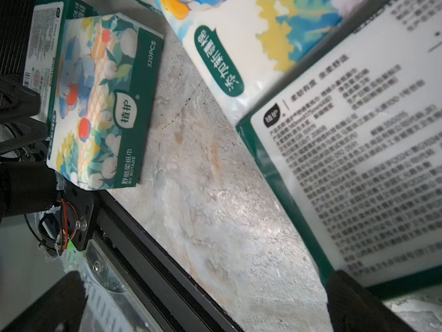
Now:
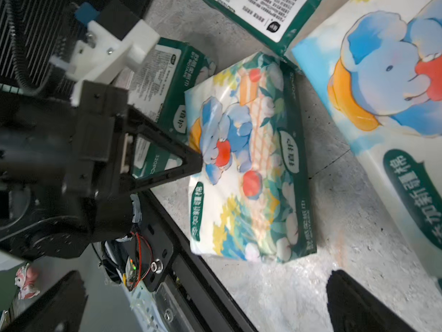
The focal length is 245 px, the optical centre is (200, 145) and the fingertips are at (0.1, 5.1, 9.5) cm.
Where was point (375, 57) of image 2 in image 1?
out of view
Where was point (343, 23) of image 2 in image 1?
out of view
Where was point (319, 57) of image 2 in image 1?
out of view
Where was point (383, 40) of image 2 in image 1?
out of view
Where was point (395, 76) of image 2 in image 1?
out of view
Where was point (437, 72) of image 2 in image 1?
out of view
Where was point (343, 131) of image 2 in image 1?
[172, 26]
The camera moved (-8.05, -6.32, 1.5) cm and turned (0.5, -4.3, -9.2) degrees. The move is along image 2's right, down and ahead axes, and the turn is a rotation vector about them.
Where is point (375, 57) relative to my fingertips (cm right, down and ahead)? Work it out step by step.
Match in image 1: out of view, so can't triangulate
Depth: about 13.8 cm
Right of the camera: about 9.9 cm
Down from the camera: about -4.6 cm
Offset = (right, down, depth) - fingertips = (9.9, -4.6, 13.8) - (0.1, 5.1, 9.5) = (9.8, -9.7, 4.3) cm
Between the fingers? no
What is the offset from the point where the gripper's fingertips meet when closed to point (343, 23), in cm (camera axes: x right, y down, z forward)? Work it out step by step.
Match in image 1: out of view, so can't triangulate
Depth: about 15.2 cm
Right of the camera: about 8.9 cm
Down from the camera: about -7.1 cm
Offset = (right, down, depth) - fingertips = (8.9, -7.1, 15.2) - (0.1, 5.1, 9.5) = (8.8, -12.2, 5.7) cm
Between the fingers? no
